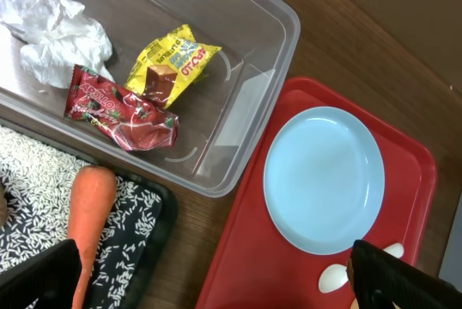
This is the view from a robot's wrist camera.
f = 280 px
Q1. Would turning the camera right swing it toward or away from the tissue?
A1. away from

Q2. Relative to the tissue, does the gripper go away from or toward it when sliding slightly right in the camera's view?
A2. away from

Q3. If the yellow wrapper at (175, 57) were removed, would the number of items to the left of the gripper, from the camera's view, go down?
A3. yes

